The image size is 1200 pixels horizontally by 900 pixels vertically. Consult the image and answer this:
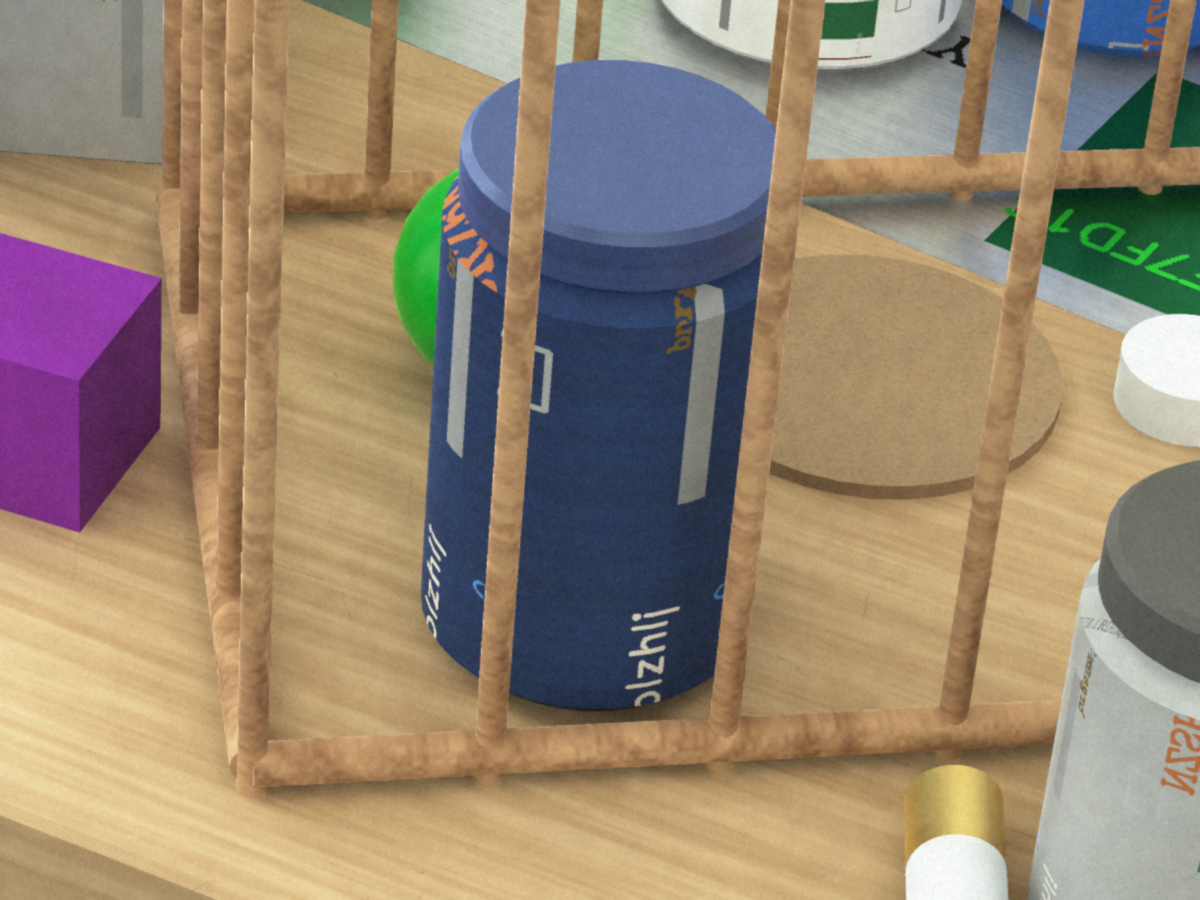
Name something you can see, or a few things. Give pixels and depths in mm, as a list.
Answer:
- battery (955, 836): 881 mm
- coaster (896, 380): 1032 mm

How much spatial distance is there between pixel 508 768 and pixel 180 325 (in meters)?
0.168

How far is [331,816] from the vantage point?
903 mm

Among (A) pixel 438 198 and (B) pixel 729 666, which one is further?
(A) pixel 438 198

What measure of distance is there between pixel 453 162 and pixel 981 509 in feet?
0.846

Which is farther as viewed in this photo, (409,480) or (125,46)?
(125,46)

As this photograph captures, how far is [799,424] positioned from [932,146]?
5.33 inches

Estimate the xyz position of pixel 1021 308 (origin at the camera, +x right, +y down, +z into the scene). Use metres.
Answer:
(0.085, -0.028, 0.856)

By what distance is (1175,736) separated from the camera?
822mm

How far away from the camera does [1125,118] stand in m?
1.139

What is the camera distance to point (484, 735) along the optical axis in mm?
906

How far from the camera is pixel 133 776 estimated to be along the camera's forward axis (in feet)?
2.981

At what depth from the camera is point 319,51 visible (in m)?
1.138

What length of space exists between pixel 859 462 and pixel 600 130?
153 mm

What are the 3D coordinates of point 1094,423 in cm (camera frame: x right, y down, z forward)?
(12.0, -0.6, 103.1)

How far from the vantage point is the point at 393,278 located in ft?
3.312

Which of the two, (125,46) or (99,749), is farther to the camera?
(125,46)

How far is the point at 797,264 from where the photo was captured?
106.8 centimetres
